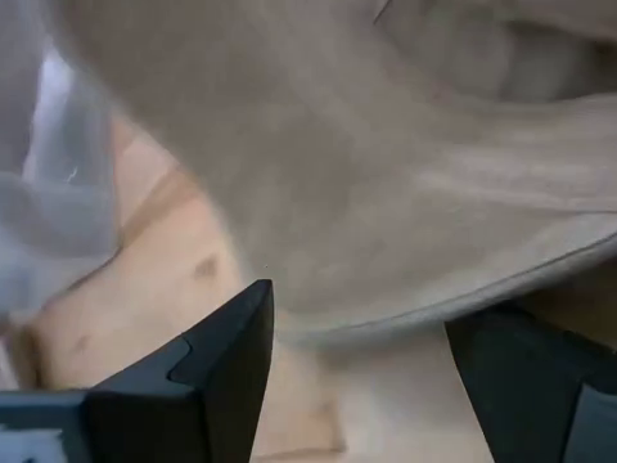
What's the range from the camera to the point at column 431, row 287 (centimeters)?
About 10.7 cm from the camera.
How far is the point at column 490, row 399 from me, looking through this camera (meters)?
0.081 m or so.
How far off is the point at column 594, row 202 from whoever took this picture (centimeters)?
Around 8.4 cm.
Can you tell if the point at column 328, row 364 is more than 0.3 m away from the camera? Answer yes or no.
no
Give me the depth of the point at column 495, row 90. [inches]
Estimated at 4.0 in.
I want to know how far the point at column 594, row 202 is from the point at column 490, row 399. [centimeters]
Approximately 4.6 cm.
